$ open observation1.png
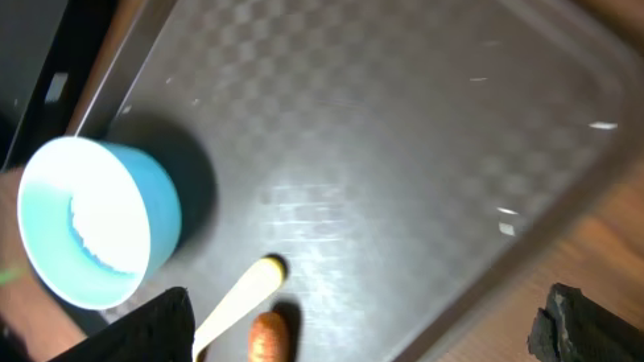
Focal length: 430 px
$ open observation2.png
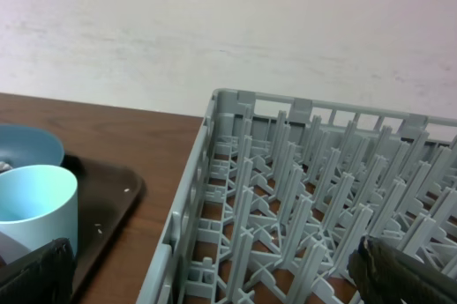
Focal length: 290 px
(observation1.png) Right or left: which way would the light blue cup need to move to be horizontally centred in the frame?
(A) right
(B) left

(A) right

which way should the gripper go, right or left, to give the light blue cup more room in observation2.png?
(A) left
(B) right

(B) right

